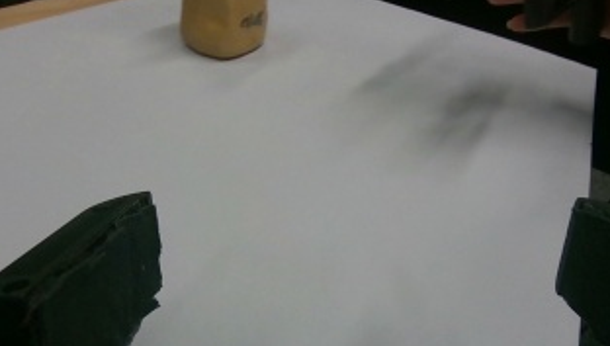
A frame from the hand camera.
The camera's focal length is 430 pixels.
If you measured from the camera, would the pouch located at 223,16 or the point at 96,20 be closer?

the pouch located at 223,16

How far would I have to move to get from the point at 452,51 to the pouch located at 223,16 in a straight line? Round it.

~27 cm

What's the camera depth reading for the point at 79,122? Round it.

~30 cm

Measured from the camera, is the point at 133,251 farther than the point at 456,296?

no

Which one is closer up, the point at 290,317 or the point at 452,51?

the point at 290,317

